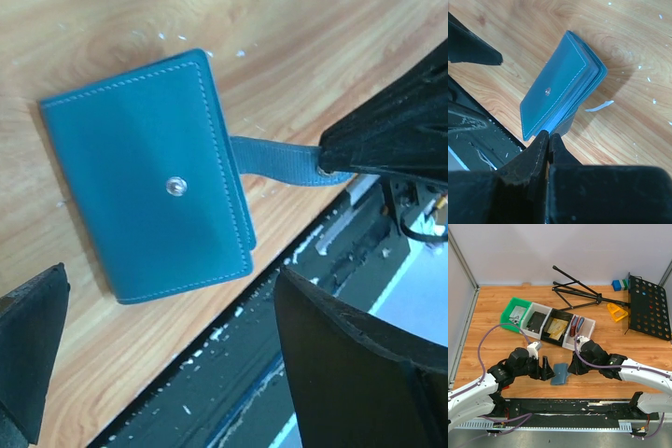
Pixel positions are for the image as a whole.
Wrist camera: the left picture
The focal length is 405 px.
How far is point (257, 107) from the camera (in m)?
0.267
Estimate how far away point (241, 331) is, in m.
0.281
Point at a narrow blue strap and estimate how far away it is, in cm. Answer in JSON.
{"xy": [276, 159], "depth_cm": 17.7}
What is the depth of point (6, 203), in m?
0.177
